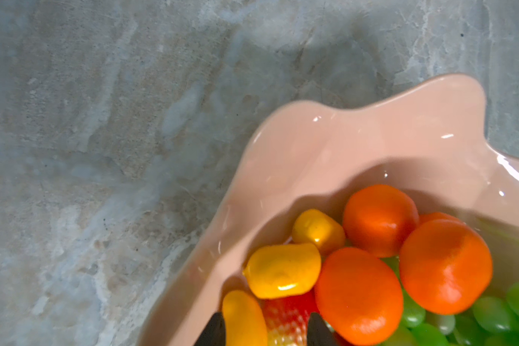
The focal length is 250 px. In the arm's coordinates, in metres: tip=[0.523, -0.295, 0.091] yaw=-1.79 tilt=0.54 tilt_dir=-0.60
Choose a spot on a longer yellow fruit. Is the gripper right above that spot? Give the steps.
Longer yellow fruit: pixel (282, 269)
Going straight down, the gripper lands at: (251, 287)
Gap right in the picture ≈ 0.016 m
Gap up in the picture ≈ 0.009 m
Picture right, in the arm's axes = (cos(yaw), sin(yaw)) = (cos(-1.79), sin(-1.79)) = (-0.217, -0.976)
Picture up, in the arm's axes = (-sin(yaw), cos(yaw)) = (0.976, -0.217)
Move = gap right × picture right + gap up × picture up = 0.016 × (-0.217, -0.976) + 0.009 × (0.976, -0.217) = (0.005, -0.018) m
New position = tip + move = (0.523, -0.295) + (0.005, -0.018) = (0.528, -0.313) m
Distance to move = √(0.005² + (-0.018)²) = 0.019 m
Lined up (within 0.02 m)? 0.019 < 0.02, so yes
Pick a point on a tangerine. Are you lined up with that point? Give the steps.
Tangerine: pixel (358, 291)
Going straight down, the gripper lands at: (251, 287)
Gap right in the picture ≈ 0.050 m
Gap up in the picture ≈ 0.000 m
Picture right, in the arm's axes = (cos(yaw), sin(yaw)) = (cos(-1.79), sin(-1.79)) = (-0.217, -0.976)
Picture up, in the arm's axes = (-sin(yaw), cos(yaw)) = (0.976, -0.217)
Move = gap right × picture right + gap up × picture up = 0.050 × (-0.217, -0.976) + 0.000 × (0.976, -0.217) = (-0.011, -0.049) m
New position = tip + move = (0.523, -0.295) + (-0.011, -0.049) = (0.512, -0.344) m
Distance to move = √((-0.011)² + (-0.049)²) = 0.050 m
Lined up (within 0.02 m)? 0.050 ≥ 0.02, so no
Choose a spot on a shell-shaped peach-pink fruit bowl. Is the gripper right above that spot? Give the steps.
Shell-shaped peach-pink fruit bowl: pixel (411, 141)
Going straight down, the gripper lands at: (251, 287)
Gap right in the picture ≈ 0.093 m
Gap up in the picture ≈ 0.071 m
Picture right, in the arm's axes = (cos(yaw), sin(yaw)) = (cos(-1.79), sin(-1.79)) = (-0.217, -0.976)
Picture up, in the arm's axes = (-sin(yaw), cos(yaw)) = (0.976, -0.217)
Move = gap right × picture right + gap up × picture up = 0.093 × (-0.217, -0.976) + 0.071 × (0.976, -0.217) = (0.049, -0.106) m
New position = tip + move = (0.523, -0.295) + (0.049, -0.106) = (0.572, -0.401) m
Distance to move = √(0.049² + (-0.106)²) = 0.117 m
Lined up (within 0.02 m)? 0.117 ≥ 0.02, so no
